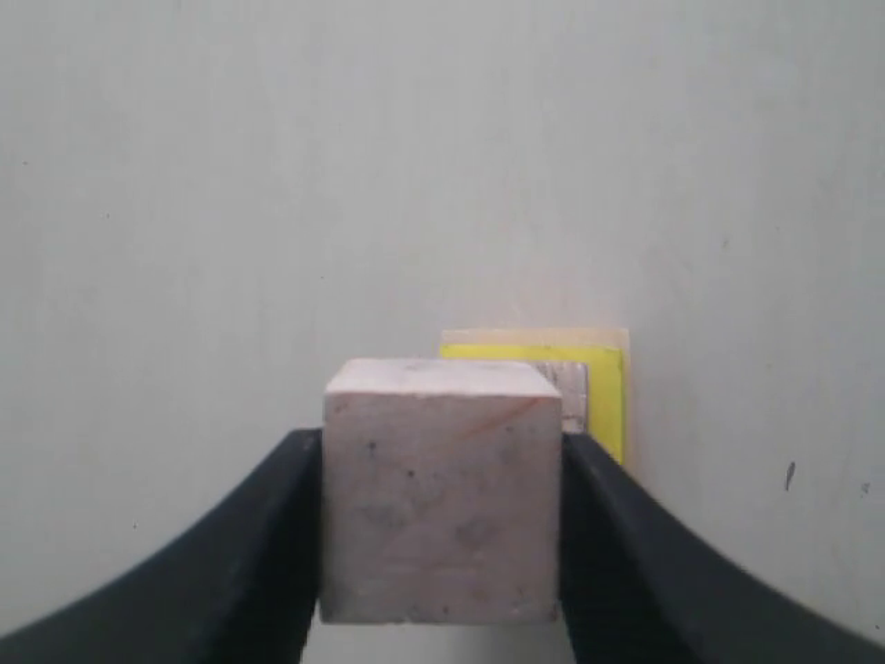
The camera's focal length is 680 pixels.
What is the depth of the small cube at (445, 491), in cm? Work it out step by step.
True size ~ 3.8 cm
Edge pixels: (322, 490), (558, 493)
Size in pixels = sqrt((558 - 322)**2 + (493 - 490)**2) = 236 px
Depth = focal length * true size / size in pixels = 680 * 3.8 / 236 = 10.9 cm
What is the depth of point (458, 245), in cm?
37.9
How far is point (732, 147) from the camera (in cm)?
35.0
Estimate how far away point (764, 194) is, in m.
0.344
